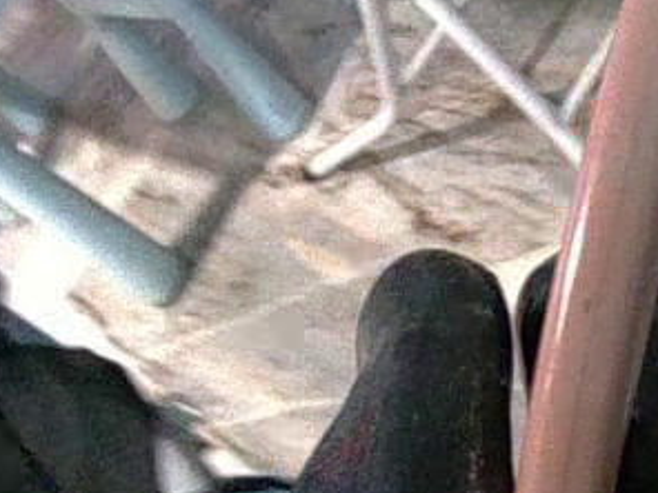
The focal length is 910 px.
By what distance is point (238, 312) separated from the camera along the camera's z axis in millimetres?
1201

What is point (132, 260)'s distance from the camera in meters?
1.217

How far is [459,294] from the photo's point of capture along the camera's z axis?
0.080 metres

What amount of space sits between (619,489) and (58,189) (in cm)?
113.0

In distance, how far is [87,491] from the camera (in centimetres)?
36.3

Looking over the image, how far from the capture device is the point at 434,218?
3.608 feet

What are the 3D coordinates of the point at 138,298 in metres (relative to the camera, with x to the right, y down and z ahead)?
(-0.258, 0.073, 1.286)

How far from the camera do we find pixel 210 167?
1370mm

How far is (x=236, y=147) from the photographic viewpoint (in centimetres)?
135.9

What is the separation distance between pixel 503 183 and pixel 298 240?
29.0cm

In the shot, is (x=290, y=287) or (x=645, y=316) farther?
(x=290, y=287)

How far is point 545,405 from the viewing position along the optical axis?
0.059 m

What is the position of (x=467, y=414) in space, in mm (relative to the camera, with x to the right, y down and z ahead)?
(10, 12, 63)

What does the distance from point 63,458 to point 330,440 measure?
1.087 feet

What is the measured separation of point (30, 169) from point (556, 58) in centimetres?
65.6

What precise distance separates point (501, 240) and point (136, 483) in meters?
0.739

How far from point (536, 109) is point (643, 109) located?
86.0 cm

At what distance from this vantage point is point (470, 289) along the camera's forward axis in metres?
0.082

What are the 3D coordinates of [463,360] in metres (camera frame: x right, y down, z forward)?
(0.010, 0.009, 0.068)

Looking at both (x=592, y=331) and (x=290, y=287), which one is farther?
(x=290, y=287)
